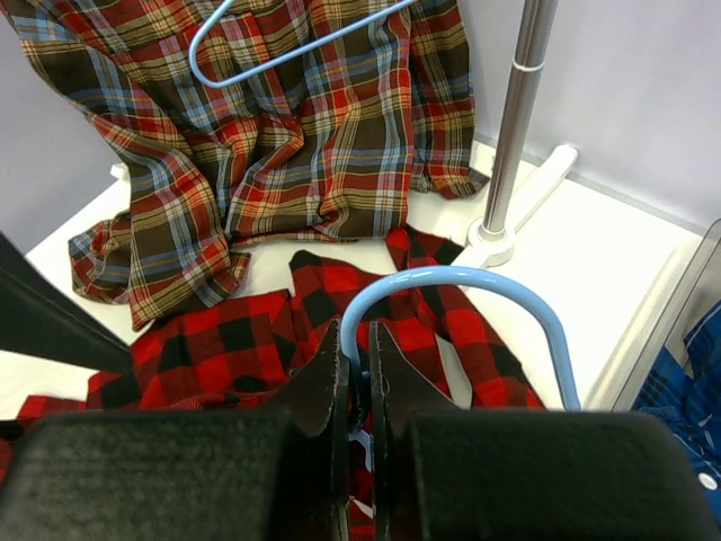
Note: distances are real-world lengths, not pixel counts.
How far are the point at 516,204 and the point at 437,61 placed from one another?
0.691 ft

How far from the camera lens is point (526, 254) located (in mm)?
546

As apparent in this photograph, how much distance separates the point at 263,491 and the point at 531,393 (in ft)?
1.435

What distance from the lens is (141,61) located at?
49.0 cm

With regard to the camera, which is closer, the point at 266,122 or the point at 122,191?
the point at 266,122

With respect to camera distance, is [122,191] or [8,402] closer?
[8,402]

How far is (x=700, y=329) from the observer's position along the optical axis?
0.441m

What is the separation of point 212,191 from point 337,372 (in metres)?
0.516

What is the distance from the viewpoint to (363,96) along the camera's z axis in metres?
0.529

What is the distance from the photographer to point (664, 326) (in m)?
0.388

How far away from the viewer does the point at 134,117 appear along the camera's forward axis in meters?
0.501

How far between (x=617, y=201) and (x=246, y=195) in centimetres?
48.5

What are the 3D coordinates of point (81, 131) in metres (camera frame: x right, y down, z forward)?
(-0.409, -0.208, 0.630)

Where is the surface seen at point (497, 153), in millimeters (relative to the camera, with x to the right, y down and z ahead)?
(126, -115, 418)

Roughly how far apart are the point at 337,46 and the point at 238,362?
15.06 inches

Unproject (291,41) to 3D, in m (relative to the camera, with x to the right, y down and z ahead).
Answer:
(-0.084, -0.266, 0.497)

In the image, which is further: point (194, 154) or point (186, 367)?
point (194, 154)

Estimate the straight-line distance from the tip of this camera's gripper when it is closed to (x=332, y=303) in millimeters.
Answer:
336

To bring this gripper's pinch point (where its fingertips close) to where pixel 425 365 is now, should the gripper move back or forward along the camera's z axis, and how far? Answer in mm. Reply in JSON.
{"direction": "forward", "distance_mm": 312}

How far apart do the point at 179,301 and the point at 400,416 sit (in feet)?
1.610

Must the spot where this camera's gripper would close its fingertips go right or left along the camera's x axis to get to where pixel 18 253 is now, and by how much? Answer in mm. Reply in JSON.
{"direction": "left", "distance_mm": 117}

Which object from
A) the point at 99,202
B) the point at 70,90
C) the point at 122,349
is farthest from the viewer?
the point at 99,202

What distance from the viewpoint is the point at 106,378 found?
1.624 feet

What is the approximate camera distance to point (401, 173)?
0.503m

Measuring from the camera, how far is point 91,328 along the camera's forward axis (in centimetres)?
15.6

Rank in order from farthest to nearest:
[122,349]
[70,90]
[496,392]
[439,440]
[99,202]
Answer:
[99,202], [70,90], [496,392], [122,349], [439,440]

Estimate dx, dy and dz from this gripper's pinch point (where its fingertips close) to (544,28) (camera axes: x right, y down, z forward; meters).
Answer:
(0.128, -0.192, 0.156)
